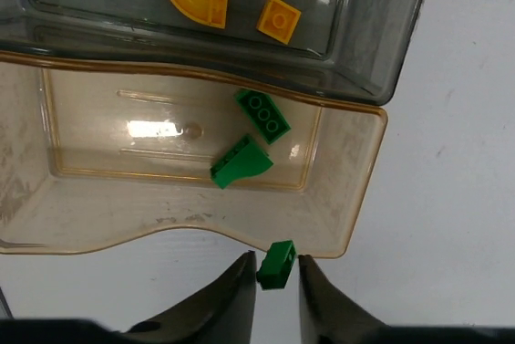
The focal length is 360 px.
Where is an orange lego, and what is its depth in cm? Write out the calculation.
Pixel: (278, 21)
Edges: (263, 11), (295, 27)
Apparent size = √((295 - 263)² + (27 - 11)²) = 36 px
Actual size ≈ 1.7 cm
Depth = focal length × actual size / apparent size = 360 × 1.7 / 36 = 17.0 cm
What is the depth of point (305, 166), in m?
0.23
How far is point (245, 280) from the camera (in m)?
0.12
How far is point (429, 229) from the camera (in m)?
0.29
